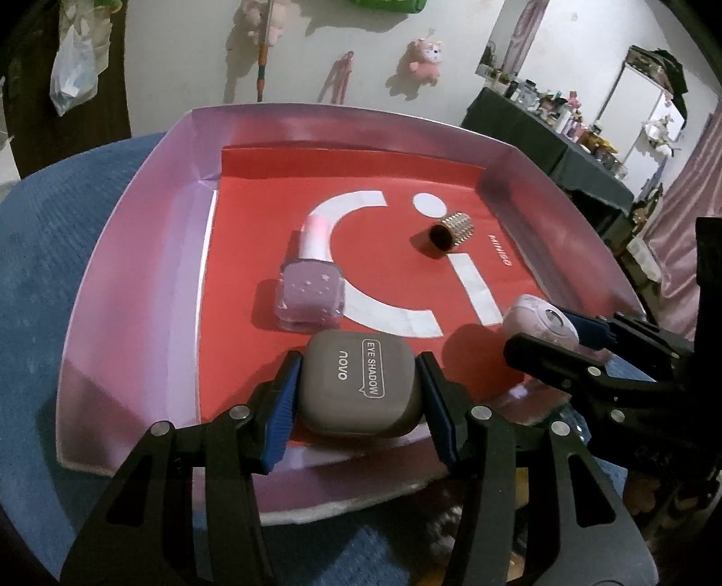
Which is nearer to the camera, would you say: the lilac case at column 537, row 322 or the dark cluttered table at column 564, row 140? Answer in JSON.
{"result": "lilac case"}

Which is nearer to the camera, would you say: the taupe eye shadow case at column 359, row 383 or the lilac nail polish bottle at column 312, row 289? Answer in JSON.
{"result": "taupe eye shadow case"}

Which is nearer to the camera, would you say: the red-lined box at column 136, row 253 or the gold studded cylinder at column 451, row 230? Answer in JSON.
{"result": "red-lined box"}

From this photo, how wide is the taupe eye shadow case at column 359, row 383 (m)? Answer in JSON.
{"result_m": 0.047}

